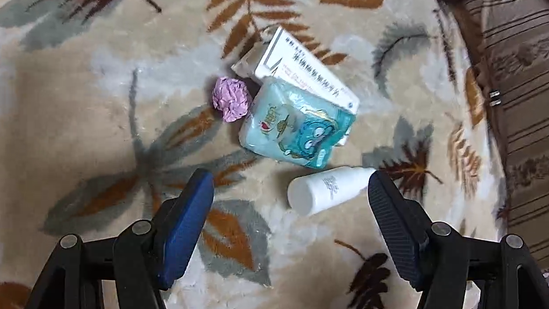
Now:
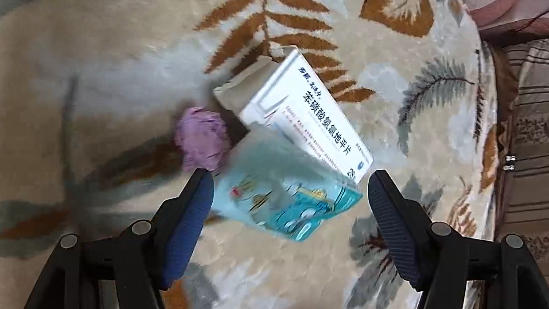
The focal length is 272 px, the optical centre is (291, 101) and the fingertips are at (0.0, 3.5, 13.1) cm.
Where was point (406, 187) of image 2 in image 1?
[397, 126]
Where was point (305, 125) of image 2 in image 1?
[299, 76]
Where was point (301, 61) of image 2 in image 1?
[285, 34]
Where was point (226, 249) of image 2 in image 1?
[265, 185]
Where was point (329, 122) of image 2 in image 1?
[316, 73]
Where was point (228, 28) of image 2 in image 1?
[229, 28]
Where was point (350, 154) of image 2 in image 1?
[339, 96]
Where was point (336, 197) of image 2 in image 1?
[335, 116]
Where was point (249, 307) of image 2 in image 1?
[297, 236]
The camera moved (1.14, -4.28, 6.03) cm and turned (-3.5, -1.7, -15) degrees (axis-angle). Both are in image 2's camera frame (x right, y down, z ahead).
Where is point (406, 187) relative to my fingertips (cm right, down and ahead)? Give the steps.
In image 1: (397, 126)
Lens distortion: too large to triangulate
Depth by eye ≈ 24.7 cm
Right of the camera ≈ 11.5 cm
Down from the camera ≈ 8.6 cm
From the fingertips = (right, down, depth) - fingertips = (11.5, 8.6, 24.7) - (0.0, 3.5, 13.1) = (11.5, 5.1, 11.6) cm
Between the fingers? no
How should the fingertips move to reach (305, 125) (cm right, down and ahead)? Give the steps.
In image 1: (299, 76)
Lens distortion: small
Corrected for the turn = (299, 76) rotated by (3.5, 1.7, 15) degrees = (316, 63)
Shift in y = 63 - 125 = -62 px
Pixels from centre = 63 - 101 = -38 px
Depth = (focal length × move down - pixels from centre × move ahead) / shift = (272 × (-4.28) - (-38) × 6.03) / (-62) = (-1164.16 - (-229.14)) / (-62) = -935.02 / (-62) = 15.1 cm
Right of the camera = (x - centre x) × depth / focal length = (305 - 291) × 15.1 / 272 = 0.8 cm
Down from the camera = (y - centre y) × depth / focal length = (125 - 101) × 15.1 / 272 = 1.3 cm
From the fingertips = (right, down, depth) - fingertips = (0.8, 1.3, 15.1) - (0.0, 3.5, 13.1) = (0.8, -2.2, 2.0) cm
Between the fingers? no
